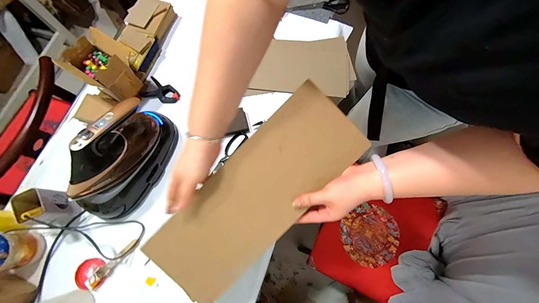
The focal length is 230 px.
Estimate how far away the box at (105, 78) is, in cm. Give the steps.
Edge pixels: (66, 47), (139, 92)
Real size parallel to the image plane ≈ 22.6 cm
Size in pixels = √((139 − 66)² + (92 − 47)²) = 86 px
Distance from the camera = focal length × real size / size in pixels = 230 × 22.6 / 86 = 60.4 cm
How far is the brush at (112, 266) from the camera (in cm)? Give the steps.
Edge pixels: (138, 238), (88, 290)
Real size parallel to the image plane ≈ 17.7 cm
Size in pixels = √((138 − 88)² + (290 − 238)²) = 72 px
Distance from the camera = focal length × real size / size in pixels = 230 × 17.7 / 72 = 56.5 cm
